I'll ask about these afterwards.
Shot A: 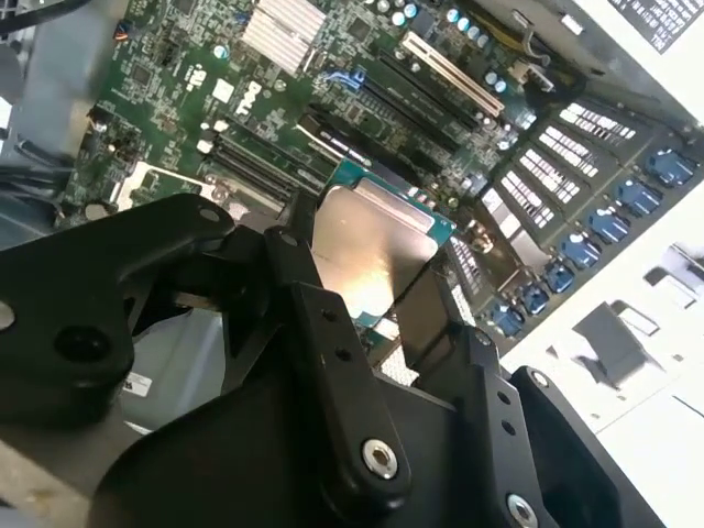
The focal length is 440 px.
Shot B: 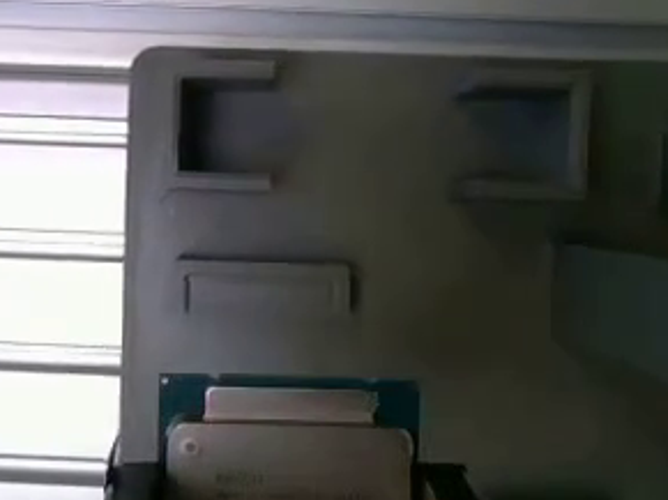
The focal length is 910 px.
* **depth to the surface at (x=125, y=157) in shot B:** 30.8 cm.
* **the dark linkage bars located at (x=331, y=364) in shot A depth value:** 7.4 cm.
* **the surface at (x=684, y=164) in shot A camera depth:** 21.3 cm.
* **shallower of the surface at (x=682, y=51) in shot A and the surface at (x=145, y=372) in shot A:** The surface at (x=682, y=51) in shot A.
